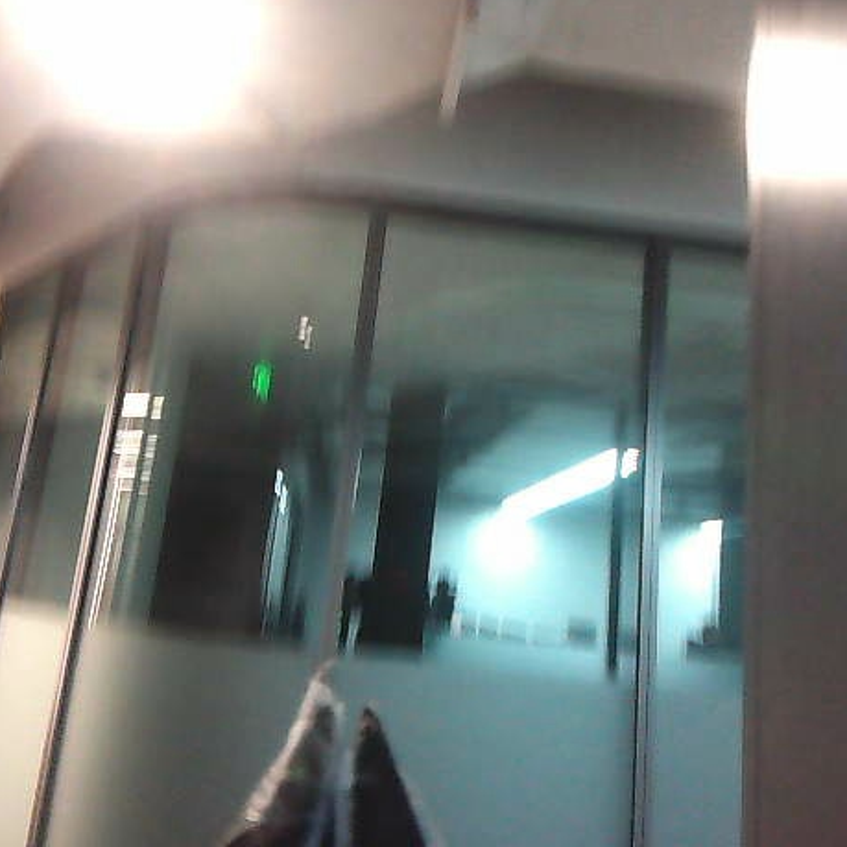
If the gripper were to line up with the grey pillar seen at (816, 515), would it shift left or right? right
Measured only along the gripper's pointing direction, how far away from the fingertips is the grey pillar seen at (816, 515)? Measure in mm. 147 mm
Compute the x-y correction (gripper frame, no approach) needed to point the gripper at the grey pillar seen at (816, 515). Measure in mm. right 129 mm and down 76 mm
